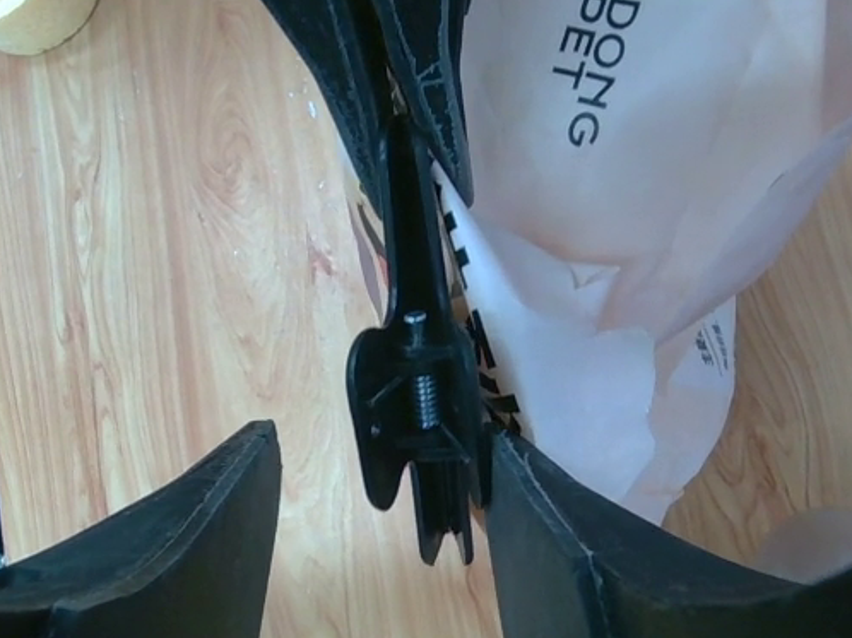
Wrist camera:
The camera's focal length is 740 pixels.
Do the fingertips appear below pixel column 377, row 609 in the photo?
No.
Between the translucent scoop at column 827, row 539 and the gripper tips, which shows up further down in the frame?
The translucent scoop at column 827, row 539 is further down in the frame.
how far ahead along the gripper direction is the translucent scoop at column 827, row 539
Around 33 millimeters to go.
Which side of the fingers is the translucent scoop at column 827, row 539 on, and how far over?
Estimate: 161 millimeters to the right.
